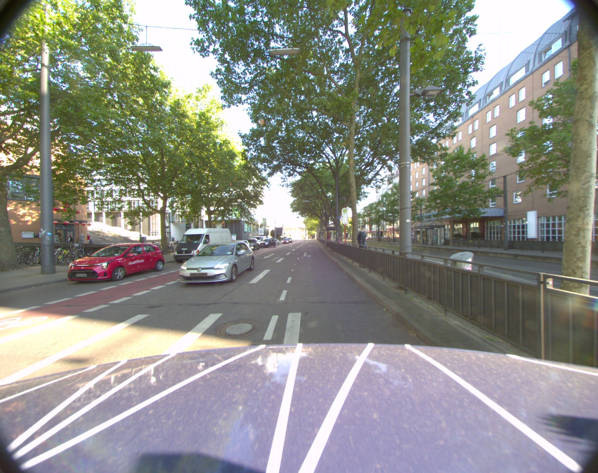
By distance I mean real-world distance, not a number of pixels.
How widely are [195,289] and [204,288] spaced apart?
27 centimetres

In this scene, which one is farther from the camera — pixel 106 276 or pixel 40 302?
pixel 106 276

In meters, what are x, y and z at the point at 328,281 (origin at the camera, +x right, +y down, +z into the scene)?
(1.04, 1.58, 7.82)

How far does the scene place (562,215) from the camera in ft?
80.1

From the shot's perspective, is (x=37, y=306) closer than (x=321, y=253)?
Yes

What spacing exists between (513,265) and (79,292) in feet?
65.7

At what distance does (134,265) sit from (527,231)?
41.9 metres

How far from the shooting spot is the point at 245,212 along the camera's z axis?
1348 inches

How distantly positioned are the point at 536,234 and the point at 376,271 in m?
34.3

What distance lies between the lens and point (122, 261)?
8603 mm

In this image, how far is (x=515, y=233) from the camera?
29.7m

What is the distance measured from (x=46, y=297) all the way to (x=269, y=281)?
6941 millimetres

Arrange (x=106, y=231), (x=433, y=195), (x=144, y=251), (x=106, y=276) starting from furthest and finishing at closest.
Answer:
1. (x=106, y=231)
2. (x=433, y=195)
3. (x=144, y=251)
4. (x=106, y=276)

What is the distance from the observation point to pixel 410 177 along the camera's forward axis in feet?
16.6

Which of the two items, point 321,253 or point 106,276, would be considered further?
point 321,253

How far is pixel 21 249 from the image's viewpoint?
12490mm

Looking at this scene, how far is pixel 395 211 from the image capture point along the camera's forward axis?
39034mm

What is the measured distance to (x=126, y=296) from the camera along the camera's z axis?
21.8ft

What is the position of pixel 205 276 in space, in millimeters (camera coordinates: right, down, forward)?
(-3039, 1211, 6715)

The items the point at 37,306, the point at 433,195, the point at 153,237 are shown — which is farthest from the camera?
the point at 153,237

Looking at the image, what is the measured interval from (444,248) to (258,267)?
1923cm

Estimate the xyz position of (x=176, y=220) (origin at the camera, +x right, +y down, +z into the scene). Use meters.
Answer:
(-38.52, -5.69, 65.29)

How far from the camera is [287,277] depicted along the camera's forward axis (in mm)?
8806
